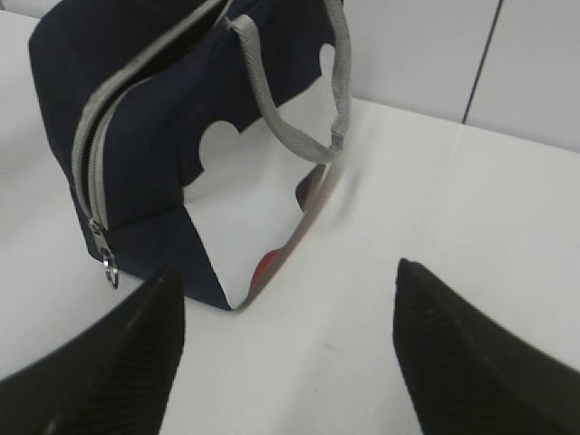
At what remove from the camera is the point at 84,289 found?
35.9cm

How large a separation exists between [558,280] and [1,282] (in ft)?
1.48

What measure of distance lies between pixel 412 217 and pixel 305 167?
118 mm

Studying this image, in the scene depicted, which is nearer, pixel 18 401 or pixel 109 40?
pixel 18 401

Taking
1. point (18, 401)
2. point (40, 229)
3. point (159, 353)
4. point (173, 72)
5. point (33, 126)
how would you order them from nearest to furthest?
point (18, 401) < point (159, 353) < point (173, 72) < point (40, 229) < point (33, 126)

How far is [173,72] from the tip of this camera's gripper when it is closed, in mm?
178

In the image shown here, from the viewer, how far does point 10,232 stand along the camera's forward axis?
1.328 feet

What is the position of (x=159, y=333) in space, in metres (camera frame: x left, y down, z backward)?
(0.029, 0.029, -0.099)

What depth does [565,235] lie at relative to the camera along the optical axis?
39.9 centimetres

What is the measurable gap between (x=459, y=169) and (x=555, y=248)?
12.0 cm

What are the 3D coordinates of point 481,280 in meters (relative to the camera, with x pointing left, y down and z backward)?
(-0.154, 0.065, -0.364)

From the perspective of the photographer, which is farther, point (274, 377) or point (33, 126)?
point (33, 126)

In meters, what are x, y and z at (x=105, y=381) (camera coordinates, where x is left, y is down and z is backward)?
(0.030, 0.029, -0.072)

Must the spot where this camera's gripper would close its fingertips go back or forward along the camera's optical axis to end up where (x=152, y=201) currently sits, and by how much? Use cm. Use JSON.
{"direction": "forward", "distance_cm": 15.8}

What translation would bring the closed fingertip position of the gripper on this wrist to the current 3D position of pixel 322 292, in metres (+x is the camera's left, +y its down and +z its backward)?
(-0.025, 0.048, -0.235)

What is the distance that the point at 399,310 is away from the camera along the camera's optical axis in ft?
0.37

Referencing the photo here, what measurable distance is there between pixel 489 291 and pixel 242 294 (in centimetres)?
19.6

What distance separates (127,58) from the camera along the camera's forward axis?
26.7 cm

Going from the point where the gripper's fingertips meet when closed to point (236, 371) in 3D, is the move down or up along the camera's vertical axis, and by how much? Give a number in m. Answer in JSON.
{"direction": "down", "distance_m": 0.092}

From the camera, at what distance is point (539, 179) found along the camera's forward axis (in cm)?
45.3

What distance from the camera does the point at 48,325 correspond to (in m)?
0.34

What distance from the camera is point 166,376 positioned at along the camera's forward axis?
0.342 feet

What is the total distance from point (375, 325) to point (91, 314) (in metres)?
0.22

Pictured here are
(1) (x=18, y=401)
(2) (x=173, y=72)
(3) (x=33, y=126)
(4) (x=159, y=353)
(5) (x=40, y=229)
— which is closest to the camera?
(1) (x=18, y=401)

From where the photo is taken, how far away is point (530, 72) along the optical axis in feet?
1.53

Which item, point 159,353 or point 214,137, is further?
point 214,137

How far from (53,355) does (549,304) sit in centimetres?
36.5
